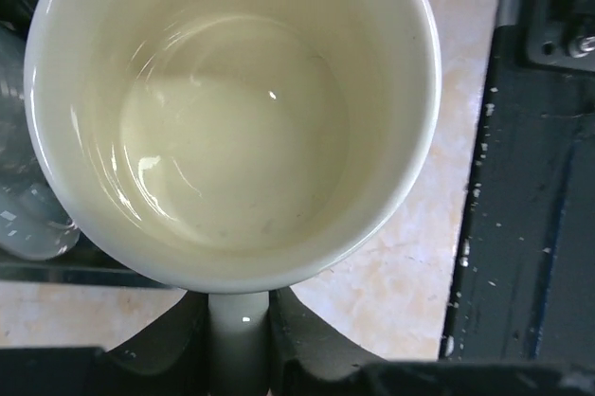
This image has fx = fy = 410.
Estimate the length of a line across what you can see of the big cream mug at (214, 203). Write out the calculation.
True size ≈ 7.4 cm
Opposite edges: (63, 203), (400, 203)
Size in pixels = 400 - 63 = 337 px
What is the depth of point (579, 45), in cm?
25.3
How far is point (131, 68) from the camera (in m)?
0.114
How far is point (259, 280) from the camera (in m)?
0.093
